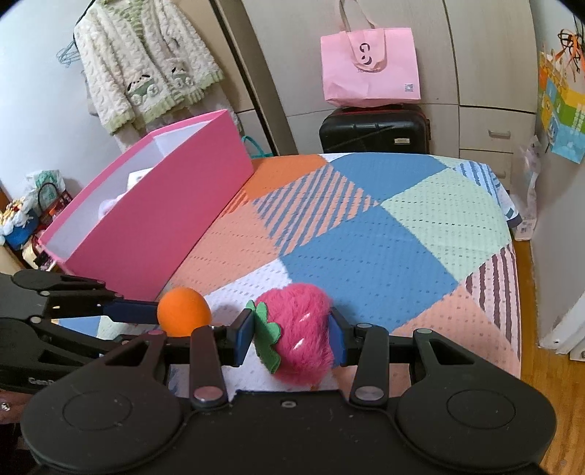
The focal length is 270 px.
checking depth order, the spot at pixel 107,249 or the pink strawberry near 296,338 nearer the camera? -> The pink strawberry near 296,338
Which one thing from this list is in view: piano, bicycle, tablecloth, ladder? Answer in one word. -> Tablecloth
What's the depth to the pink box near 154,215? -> Approx. 26.5 centimeters
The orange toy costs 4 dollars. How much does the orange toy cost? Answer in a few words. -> 4 dollars
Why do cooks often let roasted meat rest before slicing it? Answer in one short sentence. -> Resting helps the meat keep more of its juices when it is cut.
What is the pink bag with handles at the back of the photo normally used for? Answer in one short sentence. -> It is used for carrying things.
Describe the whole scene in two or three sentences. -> A black gripper reaches over a table covered in a colourful patchwork cloth, with a soft-looking pinkish-red toy between its jaws and a small orange object nearby. A pink box is on the left side of the table. Behind the table are a pink bag, a black case, pale cupboards and some hanging clothes.
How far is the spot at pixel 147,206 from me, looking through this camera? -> Approx. 25.5 centimeters
